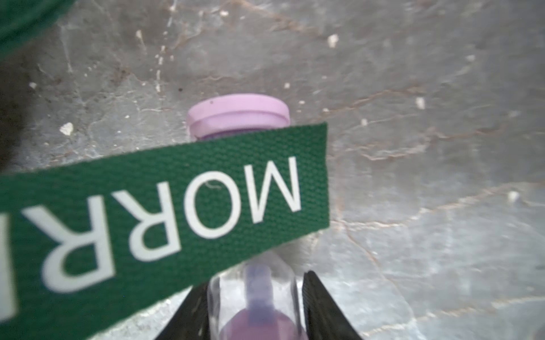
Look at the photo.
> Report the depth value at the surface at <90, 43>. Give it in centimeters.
Approx. 10.2 cm
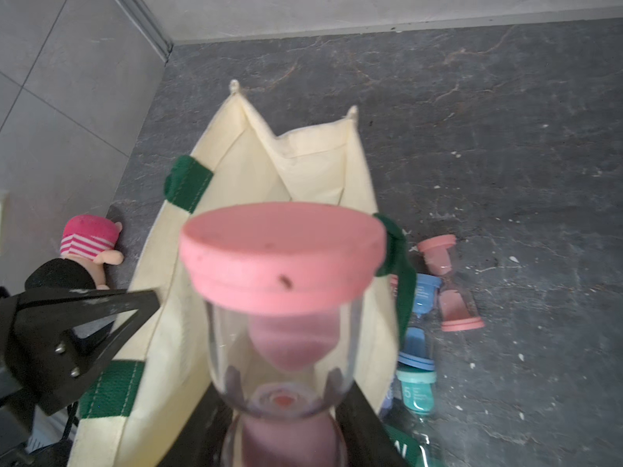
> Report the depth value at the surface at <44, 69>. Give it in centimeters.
Approx. 45.2 cm
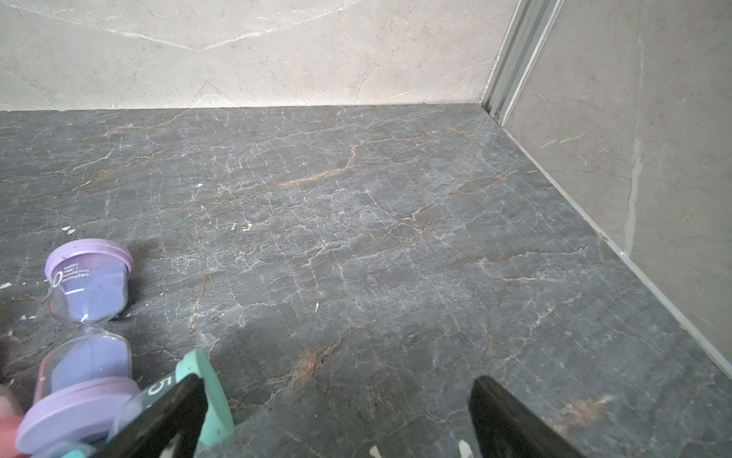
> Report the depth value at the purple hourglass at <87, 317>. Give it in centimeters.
Approx. 16.2 cm
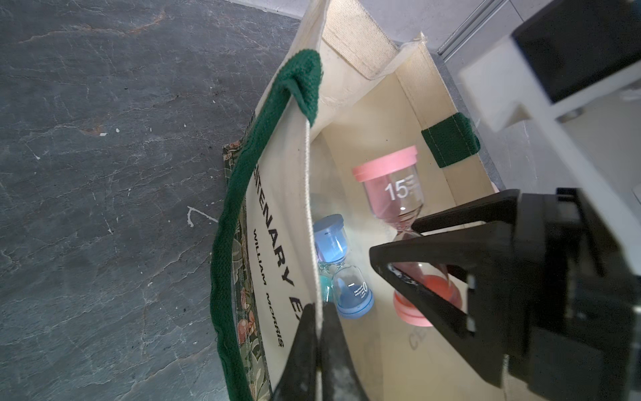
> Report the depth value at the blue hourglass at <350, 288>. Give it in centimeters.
Approx. 25.8 cm
